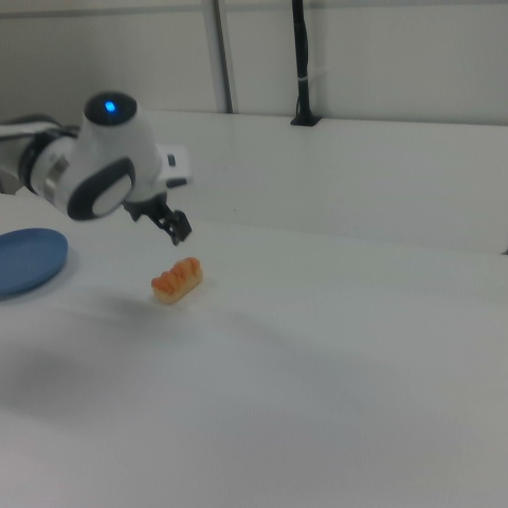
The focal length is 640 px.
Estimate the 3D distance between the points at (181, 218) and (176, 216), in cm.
1.0
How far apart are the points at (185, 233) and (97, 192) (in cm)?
26.4
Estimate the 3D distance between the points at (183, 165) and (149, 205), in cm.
9.0
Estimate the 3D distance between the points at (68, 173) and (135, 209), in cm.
19.1
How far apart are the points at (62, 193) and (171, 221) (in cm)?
23.6
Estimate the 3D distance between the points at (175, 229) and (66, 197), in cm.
24.9
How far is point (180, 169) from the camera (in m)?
0.976
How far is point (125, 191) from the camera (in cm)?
89.4
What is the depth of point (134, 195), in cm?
97.2
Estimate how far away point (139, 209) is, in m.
1.021
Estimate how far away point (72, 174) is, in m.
0.843
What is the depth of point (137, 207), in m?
1.020
